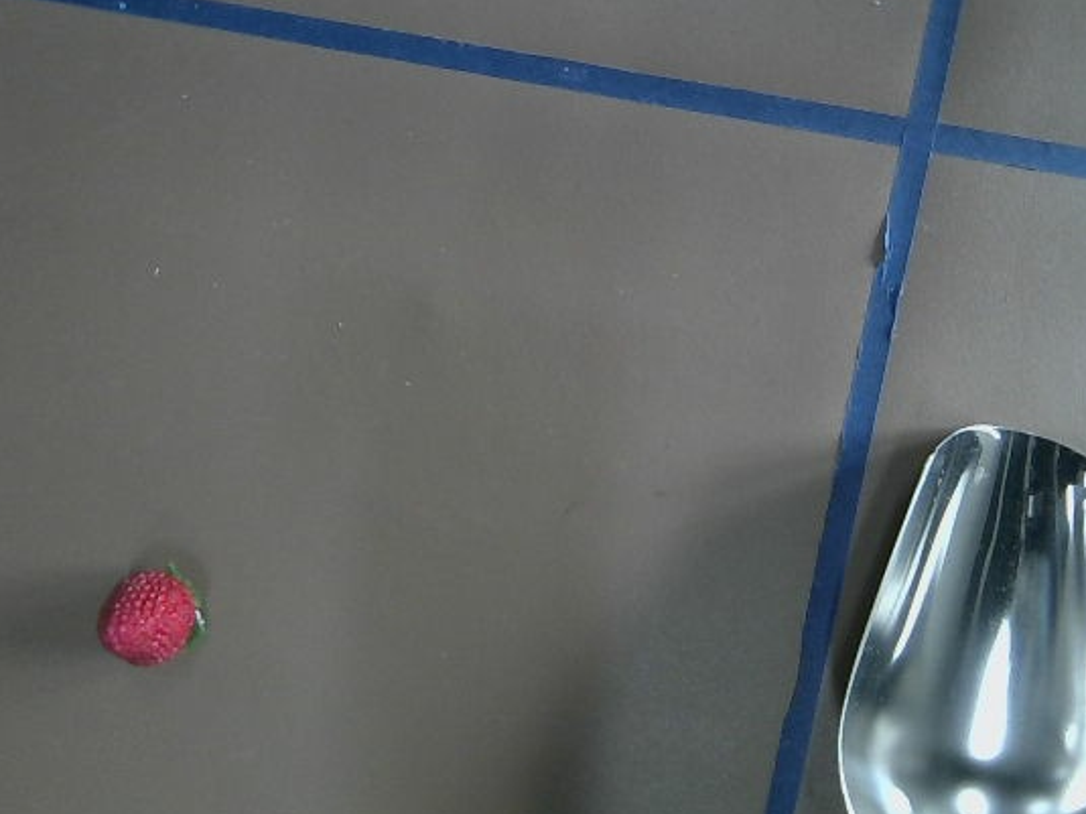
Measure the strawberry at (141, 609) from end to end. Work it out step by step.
Real span ≈ 3.1 cm
Endpoints: (119, 583), (177, 650)
Span in the image = √((177 - 119)² + (650 - 583)²) = 89 px
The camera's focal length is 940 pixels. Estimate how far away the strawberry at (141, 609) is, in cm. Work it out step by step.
Depth = focal length × real span / span in the image = 940 × 3.1 / 89 = 32.7 cm
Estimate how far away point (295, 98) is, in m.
0.335
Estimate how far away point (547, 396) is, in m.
0.330
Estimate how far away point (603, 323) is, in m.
0.328
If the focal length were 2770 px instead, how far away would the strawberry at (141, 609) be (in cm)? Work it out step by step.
Depth = focal length × real span / span in the image = 2770 × 3.1 / 89 = 96.5 cm
